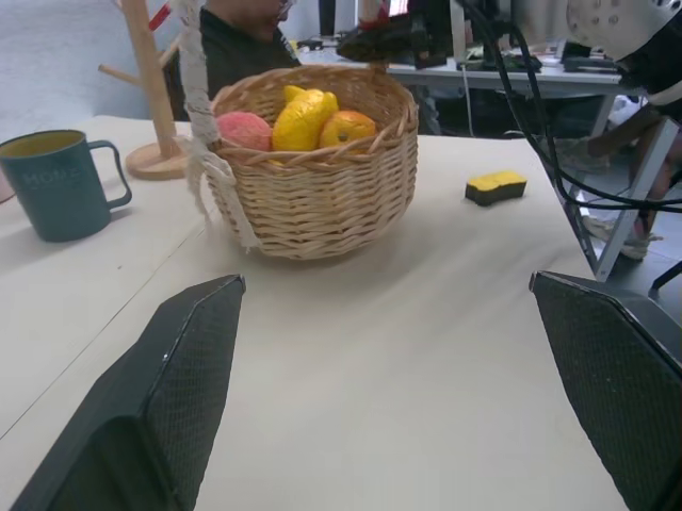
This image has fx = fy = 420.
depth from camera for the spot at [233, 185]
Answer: It's roughly 30.8 cm from the lens.
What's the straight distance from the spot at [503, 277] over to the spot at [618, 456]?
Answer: Best guess: 31.4 cm.
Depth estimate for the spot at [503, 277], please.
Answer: It's about 36.9 cm away.
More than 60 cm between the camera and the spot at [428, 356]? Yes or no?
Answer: No
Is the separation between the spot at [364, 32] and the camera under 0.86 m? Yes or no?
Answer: Yes
